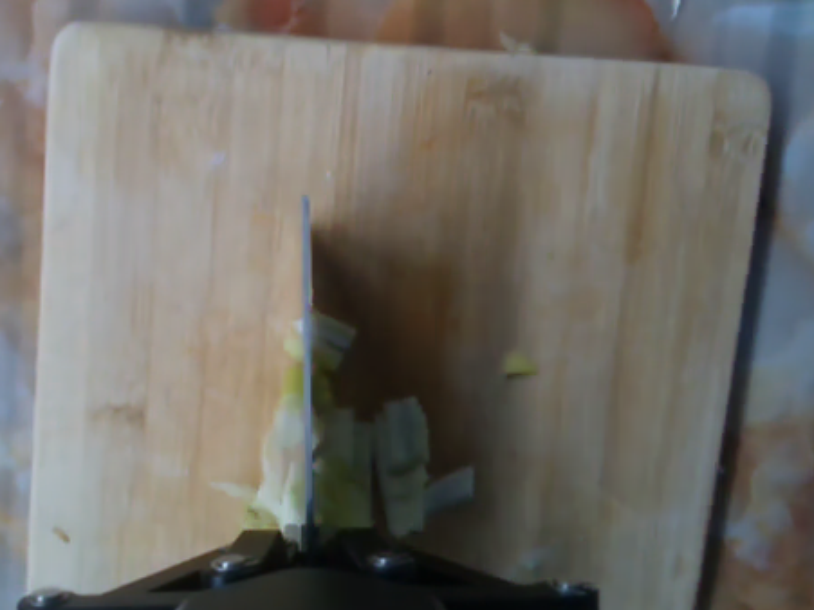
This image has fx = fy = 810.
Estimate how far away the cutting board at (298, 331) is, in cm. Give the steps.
Real size ~ 23.3 cm
Endpoints: (42, 312), (730, 363)
Apparent size = sqrt((730 - 42)**2 + (363 - 312)**2) = 690 px
Depth = focal length * real size / apparent size = 810 * 23.3 / 690 = 27.4 cm
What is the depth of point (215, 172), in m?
0.271
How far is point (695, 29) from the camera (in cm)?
27.8
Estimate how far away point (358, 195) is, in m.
0.271
